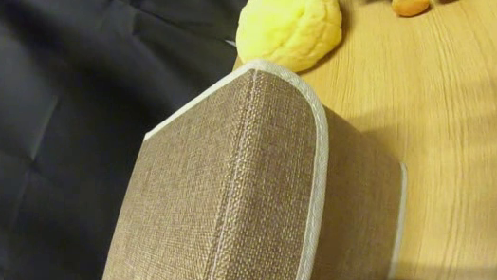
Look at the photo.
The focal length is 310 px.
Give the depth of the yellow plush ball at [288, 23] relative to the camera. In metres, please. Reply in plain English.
I'd say 0.360 meters.
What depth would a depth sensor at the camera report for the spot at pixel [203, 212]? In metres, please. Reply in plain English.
About 0.143 meters.
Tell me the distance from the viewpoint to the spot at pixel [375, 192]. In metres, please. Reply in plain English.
Maybe 0.209 meters.
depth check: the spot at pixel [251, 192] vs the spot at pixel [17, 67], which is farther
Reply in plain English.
The more distant is the spot at pixel [17, 67].
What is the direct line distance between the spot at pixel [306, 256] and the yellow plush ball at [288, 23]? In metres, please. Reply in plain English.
Around 0.319 meters, point to point.
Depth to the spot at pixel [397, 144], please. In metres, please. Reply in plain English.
Looks like 0.278 meters.
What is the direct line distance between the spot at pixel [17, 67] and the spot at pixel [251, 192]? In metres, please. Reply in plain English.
roughly 0.924 meters
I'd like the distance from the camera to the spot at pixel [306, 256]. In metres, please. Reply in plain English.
It's roughly 0.138 meters from the lens.
